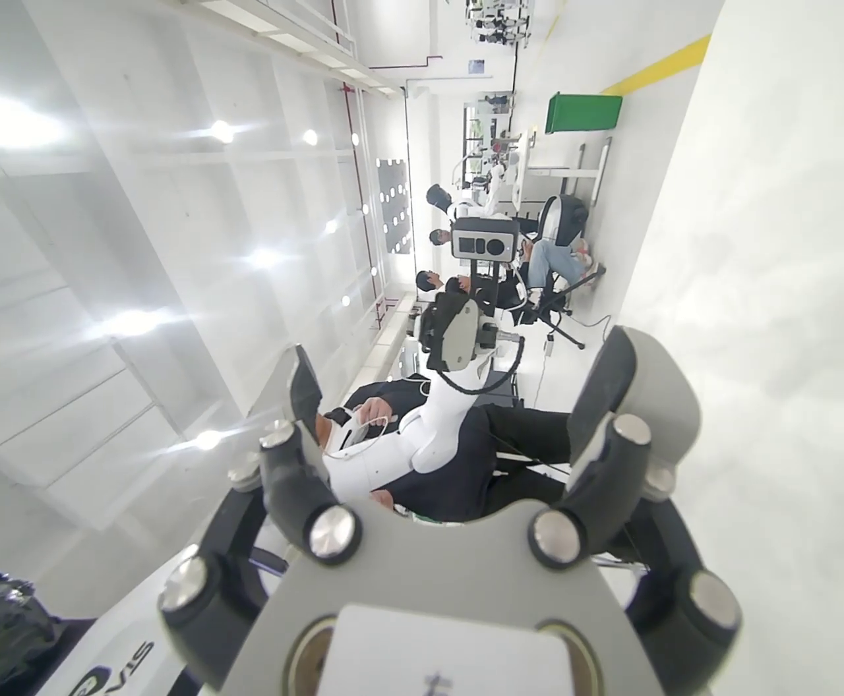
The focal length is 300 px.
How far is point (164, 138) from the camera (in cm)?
254.6
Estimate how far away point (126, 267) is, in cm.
241.8
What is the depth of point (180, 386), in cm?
286.0
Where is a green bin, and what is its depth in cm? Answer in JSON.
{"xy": [570, 112], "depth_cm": 211.6}
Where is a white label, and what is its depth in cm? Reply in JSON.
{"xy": [382, 651], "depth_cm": 4.3}
